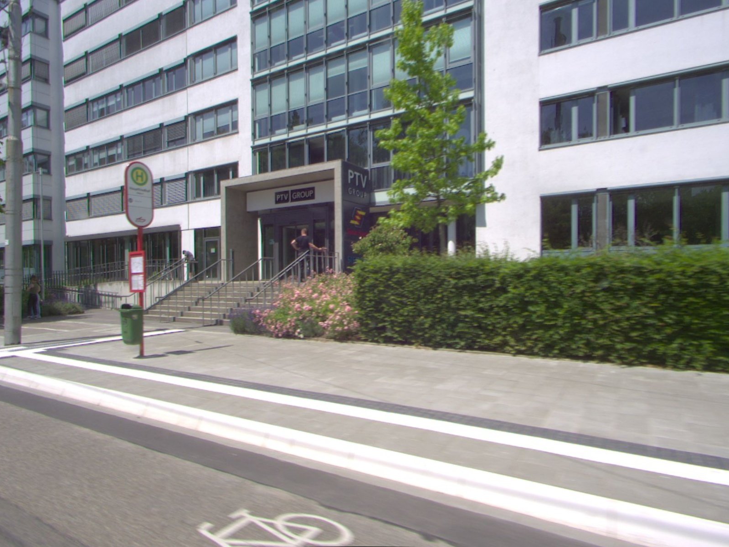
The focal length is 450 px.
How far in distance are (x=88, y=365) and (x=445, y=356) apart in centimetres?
621

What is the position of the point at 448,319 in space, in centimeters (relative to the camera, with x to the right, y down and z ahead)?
(161, 85, 866)

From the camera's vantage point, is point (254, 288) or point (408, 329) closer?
point (408, 329)

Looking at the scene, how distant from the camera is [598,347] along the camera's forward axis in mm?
7347

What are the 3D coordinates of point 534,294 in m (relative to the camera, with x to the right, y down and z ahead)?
(2.94, 0.34, 7.77)

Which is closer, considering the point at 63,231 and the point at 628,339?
the point at 628,339

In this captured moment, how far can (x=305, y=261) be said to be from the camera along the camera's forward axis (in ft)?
49.9

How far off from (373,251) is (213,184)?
1414 centimetres

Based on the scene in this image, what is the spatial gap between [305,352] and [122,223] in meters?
24.8

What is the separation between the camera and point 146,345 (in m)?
9.67

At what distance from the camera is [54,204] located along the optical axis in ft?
105

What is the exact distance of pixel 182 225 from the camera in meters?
25.3

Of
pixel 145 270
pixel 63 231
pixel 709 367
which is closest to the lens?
pixel 709 367

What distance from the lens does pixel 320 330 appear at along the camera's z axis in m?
10.5

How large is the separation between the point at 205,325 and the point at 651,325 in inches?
449

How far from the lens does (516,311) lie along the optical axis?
316 inches

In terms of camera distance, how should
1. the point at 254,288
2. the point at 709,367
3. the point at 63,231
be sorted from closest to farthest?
the point at 709,367, the point at 254,288, the point at 63,231

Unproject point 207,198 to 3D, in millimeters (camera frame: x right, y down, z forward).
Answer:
(-8568, -3947, 24267)

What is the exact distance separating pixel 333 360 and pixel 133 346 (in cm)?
483

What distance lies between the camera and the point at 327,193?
1821cm

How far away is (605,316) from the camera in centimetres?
725

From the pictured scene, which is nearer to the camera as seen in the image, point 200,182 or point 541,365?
point 541,365

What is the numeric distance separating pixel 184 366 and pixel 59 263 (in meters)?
31.1
